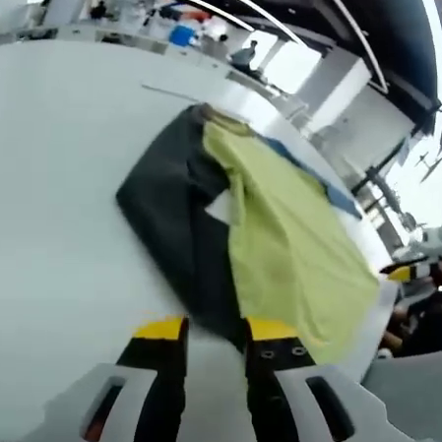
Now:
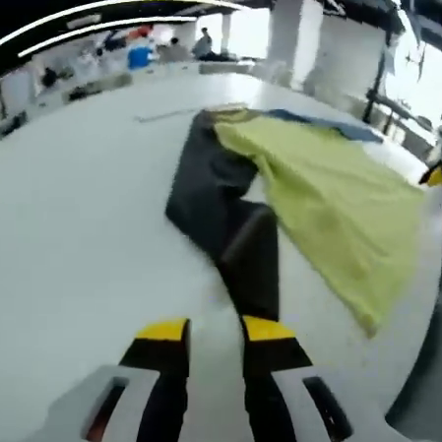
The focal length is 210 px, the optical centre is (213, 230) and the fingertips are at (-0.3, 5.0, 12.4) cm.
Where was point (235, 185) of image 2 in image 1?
[205, 191]
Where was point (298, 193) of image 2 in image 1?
[264, 229]
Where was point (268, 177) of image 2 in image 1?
[238, 199]
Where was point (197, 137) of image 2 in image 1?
[183, 125]
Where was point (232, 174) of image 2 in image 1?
[203, 179]
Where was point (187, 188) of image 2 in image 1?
[153, 171]
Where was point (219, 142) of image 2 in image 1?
[202, 140]
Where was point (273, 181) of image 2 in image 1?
[241, 205]
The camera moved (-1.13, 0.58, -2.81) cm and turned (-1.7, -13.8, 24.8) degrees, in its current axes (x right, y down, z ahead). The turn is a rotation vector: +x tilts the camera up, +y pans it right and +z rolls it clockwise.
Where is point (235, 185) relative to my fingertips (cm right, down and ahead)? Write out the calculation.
Same point in image 1: (205, 191)
Lens distortion: small
Without the rotation = (205, 191) rotated by (1.7, 13.8, -24.8) degrees = (237, 180)
Disparity in y = 180 - 185 = -5 px, too small to triangulate
Depth by eye: about 21.5 cm
Right of the camera = (x - centre x) * depth / focal length = (235 - 213) * 21.5 / 210 = 2.3 cm
Down from the camera = (y - centre y) * depth / focal length = (185 - 230) * 21.5 / 210 = -4.6 cm
From the fingertips = (right, down, depth) - fingertips = (2.3, -4.6, 21.5) - (-0.3, 5.0, 12.4) = (2.6, -9.6, 9.1) cm
Would closing now pinch that exact spot? no
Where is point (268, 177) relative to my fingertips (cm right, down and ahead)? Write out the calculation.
Same point in image 1: (238, 199)
Lens distortion: small
Without the rotation = (238, 199) rotated by (1.7, 13.8, -24.8) degrees = (272, 172)
Disparity in y = 172 - 177 = -5 px, too small to triangulate
Depth by eye: about 22.9 cm
Right of the camera: about 6.3 cm
Down from the camera: about -6.1 cm
From the fingertips = (right, down, depth) - fingertips = (6.3, -6.1, 22.9) - (-0.3, 5.0, 12.4) = (6.6, -11.1, 10.5) cm
Would closing now pinch that exact spot? no
